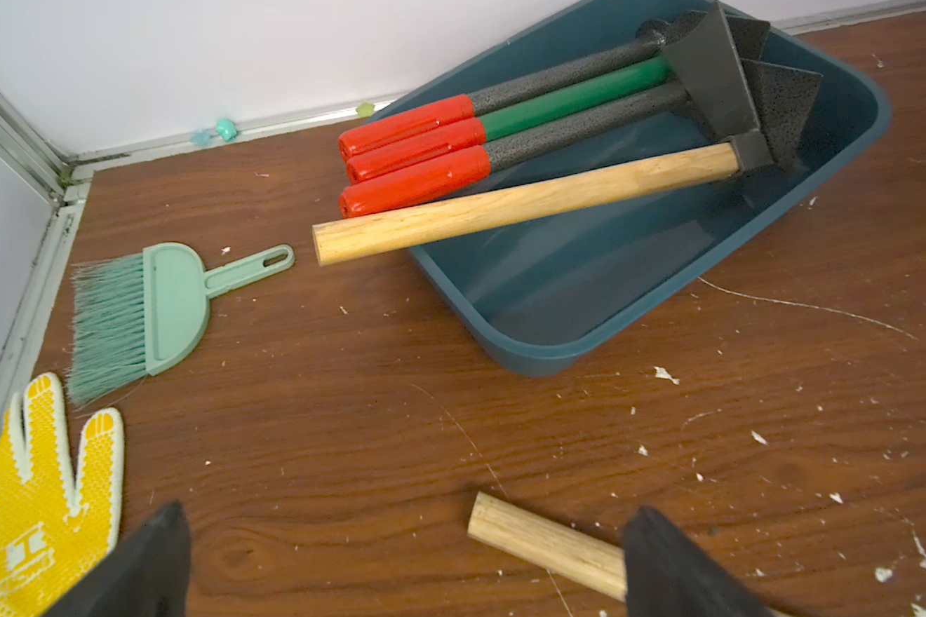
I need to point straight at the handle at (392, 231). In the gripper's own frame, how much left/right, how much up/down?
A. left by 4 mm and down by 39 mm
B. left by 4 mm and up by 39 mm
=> A
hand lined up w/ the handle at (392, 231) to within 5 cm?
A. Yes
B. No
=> A
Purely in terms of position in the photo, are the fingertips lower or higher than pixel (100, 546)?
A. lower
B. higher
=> B
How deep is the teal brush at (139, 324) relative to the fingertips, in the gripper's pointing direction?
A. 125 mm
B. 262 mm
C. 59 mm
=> B
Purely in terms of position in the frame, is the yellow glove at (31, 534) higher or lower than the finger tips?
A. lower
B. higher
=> A
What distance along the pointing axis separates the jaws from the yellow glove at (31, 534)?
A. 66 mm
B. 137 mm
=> B
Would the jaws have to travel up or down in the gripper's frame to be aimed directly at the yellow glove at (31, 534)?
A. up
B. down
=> B
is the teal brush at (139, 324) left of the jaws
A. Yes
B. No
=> A
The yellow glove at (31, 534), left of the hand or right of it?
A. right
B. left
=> B
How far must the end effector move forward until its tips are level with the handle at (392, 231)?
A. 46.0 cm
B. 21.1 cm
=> B
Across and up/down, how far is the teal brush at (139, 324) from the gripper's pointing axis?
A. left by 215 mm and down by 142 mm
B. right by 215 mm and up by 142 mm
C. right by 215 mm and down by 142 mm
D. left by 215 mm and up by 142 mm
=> A
